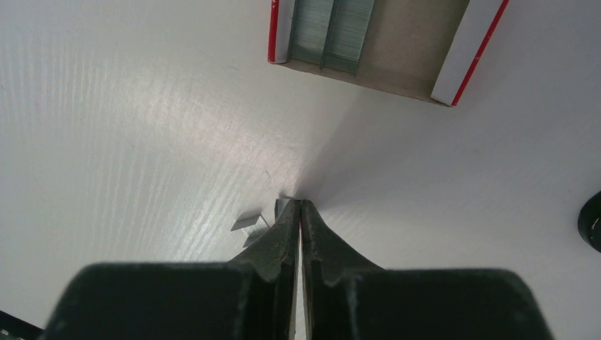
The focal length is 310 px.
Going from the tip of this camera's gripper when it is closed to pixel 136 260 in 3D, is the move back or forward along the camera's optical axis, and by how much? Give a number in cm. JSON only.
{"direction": "forward", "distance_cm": 5.4}

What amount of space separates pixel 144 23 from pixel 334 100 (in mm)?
81

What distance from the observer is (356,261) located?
7.7cm

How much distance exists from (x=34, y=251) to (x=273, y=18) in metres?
0.250

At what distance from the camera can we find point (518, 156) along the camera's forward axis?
0.118m

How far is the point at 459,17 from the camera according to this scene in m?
0.095

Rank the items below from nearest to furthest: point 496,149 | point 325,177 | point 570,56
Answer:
point 570,56 < point 496,149 < point 325,177

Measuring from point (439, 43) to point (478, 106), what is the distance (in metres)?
0.029

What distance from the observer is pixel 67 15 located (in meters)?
0.124

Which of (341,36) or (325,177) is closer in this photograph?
(341,36)

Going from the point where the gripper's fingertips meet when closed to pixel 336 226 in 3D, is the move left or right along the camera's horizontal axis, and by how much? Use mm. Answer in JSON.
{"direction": "right", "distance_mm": 19}

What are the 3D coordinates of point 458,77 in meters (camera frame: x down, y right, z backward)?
(-0.030, 0.051, -0.099)

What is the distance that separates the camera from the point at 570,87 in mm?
102

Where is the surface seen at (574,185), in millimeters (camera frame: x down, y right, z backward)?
(6, 108, -120)

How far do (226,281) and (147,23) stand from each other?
12.3cm

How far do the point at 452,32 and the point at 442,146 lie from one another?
0.043 meters

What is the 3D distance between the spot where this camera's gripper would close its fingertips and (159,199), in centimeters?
8.0

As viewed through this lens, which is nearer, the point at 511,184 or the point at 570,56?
the point at 570,56

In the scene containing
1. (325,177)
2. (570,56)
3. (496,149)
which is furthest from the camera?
(325,177)

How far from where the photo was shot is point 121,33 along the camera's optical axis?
123 mm

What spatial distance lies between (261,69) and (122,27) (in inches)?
2.32

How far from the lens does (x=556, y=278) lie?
145mm

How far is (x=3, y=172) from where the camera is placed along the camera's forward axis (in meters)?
0.182

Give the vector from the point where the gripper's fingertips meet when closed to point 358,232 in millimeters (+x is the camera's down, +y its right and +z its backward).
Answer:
(14, 30, -4)

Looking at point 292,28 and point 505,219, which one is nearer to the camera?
point 292,28

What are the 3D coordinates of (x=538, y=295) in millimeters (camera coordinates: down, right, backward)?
(63, 119, -152)

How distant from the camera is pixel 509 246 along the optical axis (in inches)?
5.53
